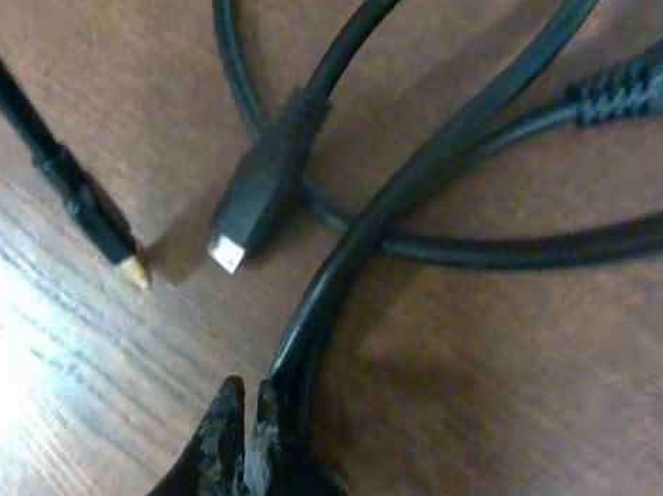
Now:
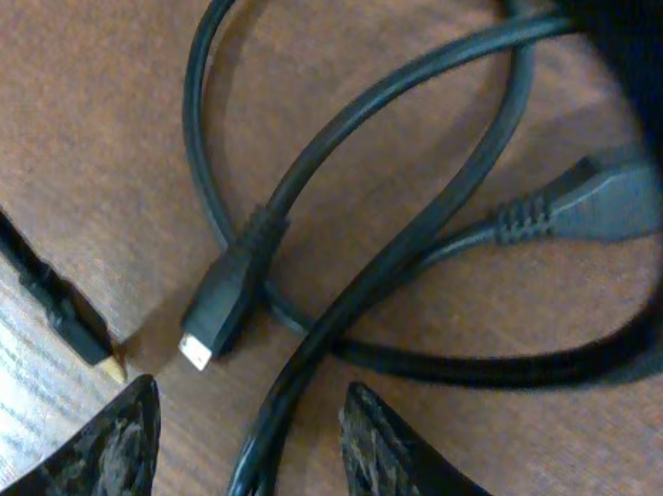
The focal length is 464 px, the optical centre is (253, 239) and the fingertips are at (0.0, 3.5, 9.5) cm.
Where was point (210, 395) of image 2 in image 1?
[241, 302]
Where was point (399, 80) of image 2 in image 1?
out of view
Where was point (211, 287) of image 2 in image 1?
[243, 181]
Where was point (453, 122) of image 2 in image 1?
out of view
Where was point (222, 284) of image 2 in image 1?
[256, 176]
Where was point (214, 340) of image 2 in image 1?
[246, 238]
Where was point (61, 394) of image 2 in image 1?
[83, 303]
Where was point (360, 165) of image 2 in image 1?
[411, 48]
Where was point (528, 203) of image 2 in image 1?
[621, 72]
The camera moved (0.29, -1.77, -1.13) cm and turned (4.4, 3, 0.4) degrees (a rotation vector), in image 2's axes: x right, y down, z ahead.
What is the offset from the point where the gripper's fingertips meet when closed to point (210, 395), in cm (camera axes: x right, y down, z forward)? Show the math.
Match in image 1: (241, 302)
Lens distortion: small
With the camera's turn undone = (241, 302) rotated by (-4.4, -3, -0.4) degrees = (217, 339)
Shift in y = 339 − 395 = -56 px
Pixels from centre = 339 − 239 = 100 px
Depth = (focal length × move down − pixels from centre × move ahead) ÷ shift = (464 × (-1.77) − 100 × (-1.13)) ÷ (-56) = (-821.28 − (-113)) ÷ (-56) = -708.28 ÷ (-56) = 12.6 cm
Right of the camera = (x − centre x) × depth ÷ focal length = (210 − 253) × 12.6 ÷ 464 = -1.2 cm
Down from the camera = (y − centre y) × depth ÷ focal length = (395 − 239) × 12.6 ÷ 464 = 4.2 cm
From the fingertips = (right, down, depth) − fingertips = (-1.2, 4.2, 12.6) − (0.0, 3.5, 9.5) = (-1.2, 0.7, 3.1) cm
Between the fingers? no
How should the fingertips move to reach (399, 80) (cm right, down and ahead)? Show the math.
Match in image 1: out of view, so can't triangulate
Estimated depth ≈ 12.0 cm
Right of the camera = (x − centre x) × depth ÷ focal length = (399 − 253) × 12.0 ÷ 464 = 3.8 cm
Down from the camera = (y − centre y) × depth ÷ focal length = (80 − 239) × 12.0 ÷ 464 = -4.1 cm
From the fingertips = (right, down, depth) − fingertips = (3.8, -4.1, 12.0) − (0.0, 3.5, 9.5) = (3.8, -7.6, 2.5) cm
Between the fingers? no
